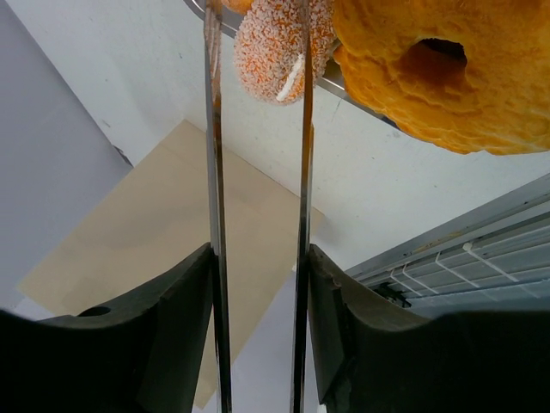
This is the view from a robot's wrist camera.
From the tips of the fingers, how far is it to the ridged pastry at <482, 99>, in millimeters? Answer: Distance from the claw tips to the ridged pastry at <482, 99> is estimated at 125 mm.
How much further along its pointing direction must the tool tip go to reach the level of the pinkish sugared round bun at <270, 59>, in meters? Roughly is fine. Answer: Looking down the gripper's axis, the fingertips are behind the pinkish sugared round bun at <270, 59> by 0.13 m.
